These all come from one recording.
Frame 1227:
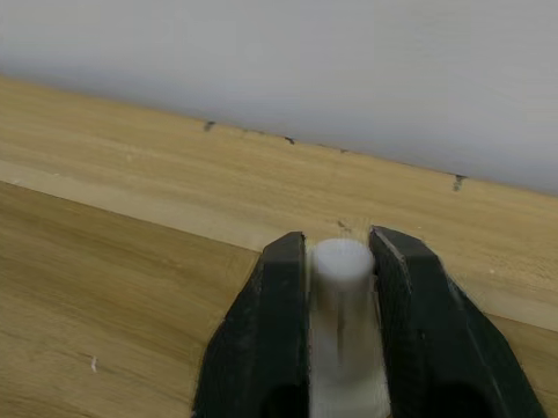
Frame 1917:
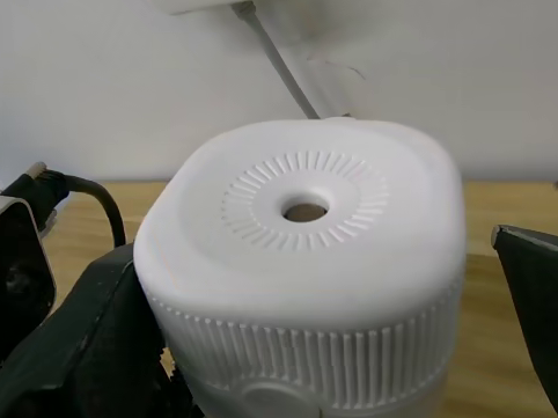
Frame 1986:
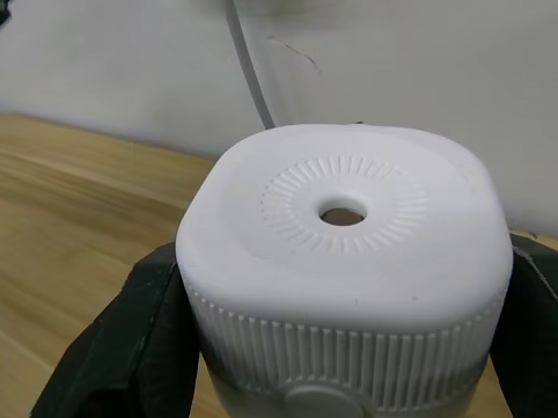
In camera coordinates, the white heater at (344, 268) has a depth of 0.066 m.
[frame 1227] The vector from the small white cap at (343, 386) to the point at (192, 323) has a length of 0.050 m.
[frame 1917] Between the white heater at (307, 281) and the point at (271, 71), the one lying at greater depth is the point at (271, 71).
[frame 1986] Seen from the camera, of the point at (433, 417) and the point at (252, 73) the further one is the point at (252, 73).
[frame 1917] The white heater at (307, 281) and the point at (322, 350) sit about 0.010 m from each other.
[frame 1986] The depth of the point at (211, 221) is 0.077 m.
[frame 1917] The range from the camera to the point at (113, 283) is 0.077 m.
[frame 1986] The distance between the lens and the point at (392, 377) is 0.065 m.
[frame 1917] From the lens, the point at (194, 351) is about 0.072 m away.
